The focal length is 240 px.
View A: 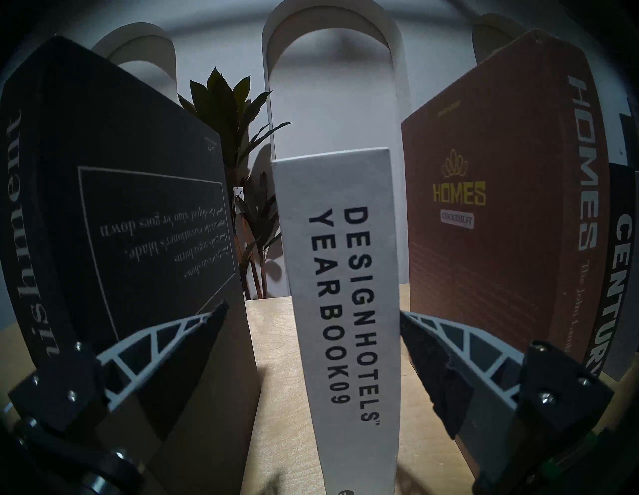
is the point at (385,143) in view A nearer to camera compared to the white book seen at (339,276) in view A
Nope
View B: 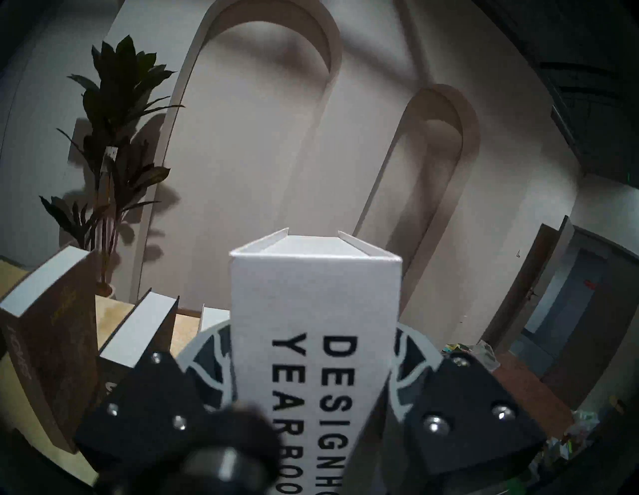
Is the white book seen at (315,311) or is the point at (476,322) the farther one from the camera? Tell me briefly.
The point at (476,322) is farther.
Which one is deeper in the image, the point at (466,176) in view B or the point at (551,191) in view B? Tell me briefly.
Looks like the point at (551,191) in view B.
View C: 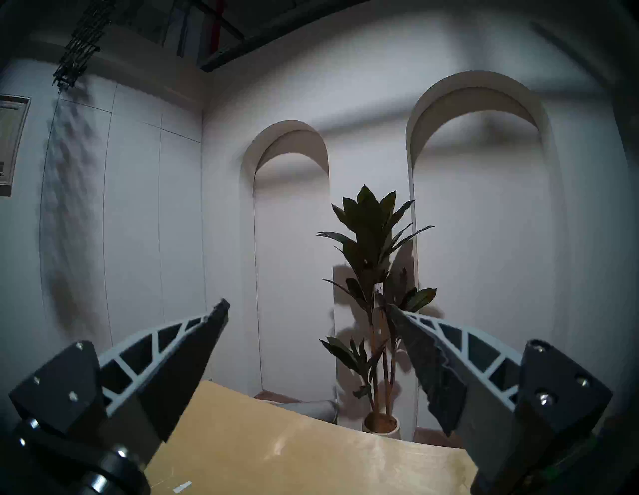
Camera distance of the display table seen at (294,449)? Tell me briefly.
51.8 centimetres from the camera.
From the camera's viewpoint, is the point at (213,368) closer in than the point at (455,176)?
Nope
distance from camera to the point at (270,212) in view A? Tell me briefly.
Estimated at 129.1 centimetres.
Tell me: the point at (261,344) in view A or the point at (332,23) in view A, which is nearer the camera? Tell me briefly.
It looks like the point at (261,344) in view A is nearer.
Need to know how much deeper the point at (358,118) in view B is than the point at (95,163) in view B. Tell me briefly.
42.3 centimetres behind.
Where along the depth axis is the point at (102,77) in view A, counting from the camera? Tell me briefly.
Estimated at 7.5 centimetres.
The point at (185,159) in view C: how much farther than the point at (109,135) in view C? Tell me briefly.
Around 55.2 centimetres deeper.
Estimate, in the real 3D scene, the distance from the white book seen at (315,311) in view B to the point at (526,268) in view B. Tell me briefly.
390.8 centimetres or so.
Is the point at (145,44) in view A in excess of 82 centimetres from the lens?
Yep
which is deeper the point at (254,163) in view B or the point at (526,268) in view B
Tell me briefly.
The point at (526,268) in view B is farther.
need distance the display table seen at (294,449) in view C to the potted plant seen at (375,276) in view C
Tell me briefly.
About 89.1 centimetres, straight-line.
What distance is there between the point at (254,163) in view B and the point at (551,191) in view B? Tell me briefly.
~350.7 centimetres
